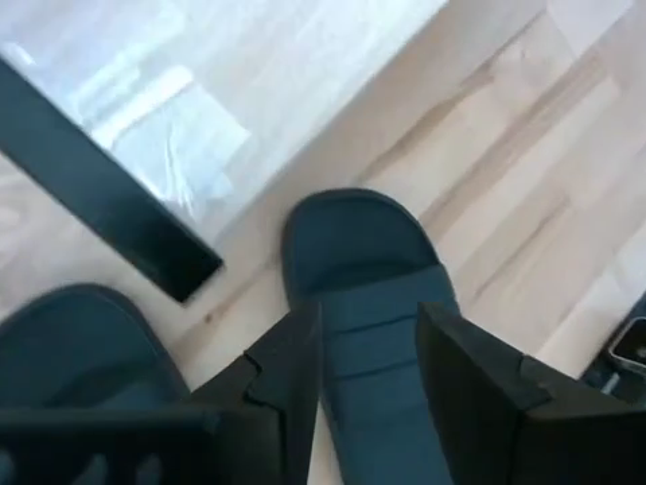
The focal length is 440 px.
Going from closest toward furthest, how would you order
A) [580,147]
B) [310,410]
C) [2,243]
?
[310,410], [2,243], [580,147]

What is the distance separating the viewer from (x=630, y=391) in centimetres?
31.4

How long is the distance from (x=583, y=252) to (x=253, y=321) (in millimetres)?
262

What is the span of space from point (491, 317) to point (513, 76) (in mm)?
177

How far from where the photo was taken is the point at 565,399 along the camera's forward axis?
0.194 ft

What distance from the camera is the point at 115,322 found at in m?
0.219

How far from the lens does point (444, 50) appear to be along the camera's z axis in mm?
297

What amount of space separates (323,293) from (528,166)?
196 mm

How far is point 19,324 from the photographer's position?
206 mm

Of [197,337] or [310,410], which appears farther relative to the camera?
[197,337]

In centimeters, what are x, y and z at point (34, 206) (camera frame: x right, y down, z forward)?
(-14.8, -1.8, 22.5)

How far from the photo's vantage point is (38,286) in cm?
22.6

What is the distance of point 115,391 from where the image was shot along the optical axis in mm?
198

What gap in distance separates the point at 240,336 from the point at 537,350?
0.730 feet

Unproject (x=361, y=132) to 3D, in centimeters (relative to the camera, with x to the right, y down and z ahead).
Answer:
(2.5, -7.0, 27.9)

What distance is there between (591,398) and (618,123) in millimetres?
372

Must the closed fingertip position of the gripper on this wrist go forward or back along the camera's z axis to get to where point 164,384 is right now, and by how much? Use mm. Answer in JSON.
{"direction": "forward", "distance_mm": 100}

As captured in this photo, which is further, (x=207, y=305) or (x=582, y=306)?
(x=582, y=306)

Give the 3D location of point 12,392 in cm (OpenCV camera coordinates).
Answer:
(-14.5, 7.0, 20.4)

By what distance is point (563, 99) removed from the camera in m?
0.329

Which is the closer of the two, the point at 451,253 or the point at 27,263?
the point at 27,263

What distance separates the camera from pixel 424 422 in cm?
23.1

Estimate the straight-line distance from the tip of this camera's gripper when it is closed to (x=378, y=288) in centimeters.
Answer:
12.1

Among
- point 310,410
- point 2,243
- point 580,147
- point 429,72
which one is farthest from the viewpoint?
point 580,147

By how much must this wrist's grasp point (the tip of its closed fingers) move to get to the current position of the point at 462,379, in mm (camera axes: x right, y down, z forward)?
(12, 4, -32)

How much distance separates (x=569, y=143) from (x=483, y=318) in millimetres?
154

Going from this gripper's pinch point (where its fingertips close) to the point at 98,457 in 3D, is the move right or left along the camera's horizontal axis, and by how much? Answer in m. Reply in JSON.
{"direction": "left", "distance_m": 0.032}
